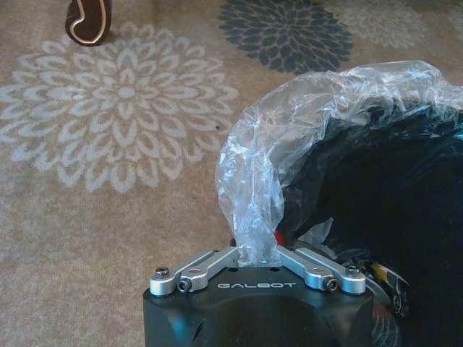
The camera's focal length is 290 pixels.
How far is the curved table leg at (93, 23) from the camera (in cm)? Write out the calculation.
True size ≈ 8.8 cm
Opposite edges: (65, 23), (110, 23)
Size in the image = 110 − 65 = 45 px
Distance = focal length × true size ÷ size in the image = 290 × 8.8 ÷ 45 = 56.7 cm
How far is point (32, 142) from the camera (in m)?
0.488
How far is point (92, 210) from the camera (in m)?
0.449
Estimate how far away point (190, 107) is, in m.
0.585
